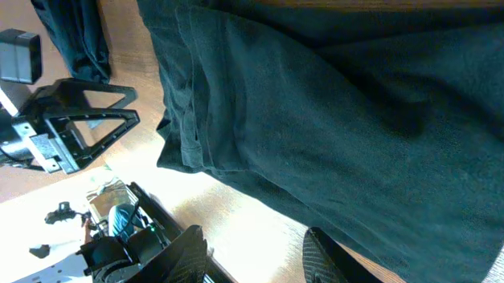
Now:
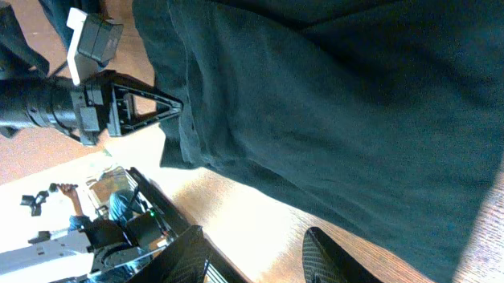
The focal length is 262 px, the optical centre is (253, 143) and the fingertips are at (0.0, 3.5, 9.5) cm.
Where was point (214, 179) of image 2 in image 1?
[214, 194]
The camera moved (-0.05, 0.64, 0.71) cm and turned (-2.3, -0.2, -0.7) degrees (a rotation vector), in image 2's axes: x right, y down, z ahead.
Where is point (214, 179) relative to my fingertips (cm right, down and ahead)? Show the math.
Same point in image 1: (214, 194)
Lens distortion: small
With the camera's turn undone = (214, 194) rotated by (2.3, 0.2, 0.7) degrees = (215, 183)
Disparity in y = 183 - 179 = 4 px, too small to triangulate
Depth ≈ 34.8 cm
Right of the camera = (x - centre x) · depth / focal length = (214 - 253) · 34.8 / 262 = -5.2 cm
Down from the camera = (y - centre y) · depth / focal length = (179 - 143) · 34.8 / 262 = 4.8 cm
From the fingertips = (right, down, depth) - fingertips = (-5.2, 4.8, 34.8) - (0.0, 3.5, 9.5) = (-5.2, 1.3, 25.3) cm
Between the fingers? no
